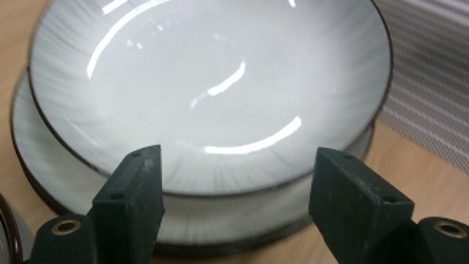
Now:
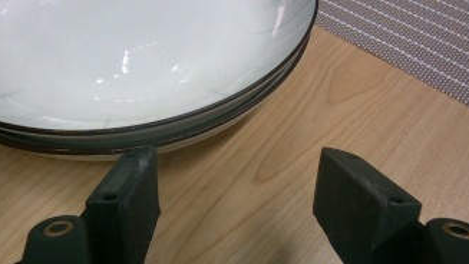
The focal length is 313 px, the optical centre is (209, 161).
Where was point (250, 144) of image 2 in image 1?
[310, 232]
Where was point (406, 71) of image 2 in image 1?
[447, 160]
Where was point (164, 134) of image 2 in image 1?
[253, 244]
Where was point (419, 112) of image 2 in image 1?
[462, 204]
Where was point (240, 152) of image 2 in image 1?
[301, 241]
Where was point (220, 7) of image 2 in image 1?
[275, 95]
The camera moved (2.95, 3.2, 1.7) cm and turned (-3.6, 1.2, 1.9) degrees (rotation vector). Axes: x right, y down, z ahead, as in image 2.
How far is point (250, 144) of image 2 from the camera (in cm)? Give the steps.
Same point in image 1: (310, 232)
Lens distortion: small
Without the rotation = (310, 232) rotated by (3.6, -1.2, -1.9) degrees = (304, 208)
Parallax in y = 208 - 144 = 64 px
Pixels from centre = 208 - 161 = 47 px
Depth = (focal length × move down - pixels from centre × move ahead) / parallax = (313 × 3.2 - 47 × 1.7) / 64 = (1001.6 - 79.9) / 64 = 921.7 / 64 = 14.4 cm
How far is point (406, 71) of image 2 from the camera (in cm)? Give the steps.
Same point in image 1: (447, 160)
Lens distortion: small
Without the rotation = (447, 160) rotated by (3.6, -1.2, -1.9) degrees = (437, 133)
Parallax in y = 133 - 71 = 62 px
Pixels from centre = 133 - 161 = -28 px
Depth = (focal length × move down - pixels from centre × move ahead) / parallax = (313 × 3.2 - (-28) × 1.7) / 62 = (1001.6 - (-47.6)) / 62 = 1049.2 / 62 = 16.9 cm
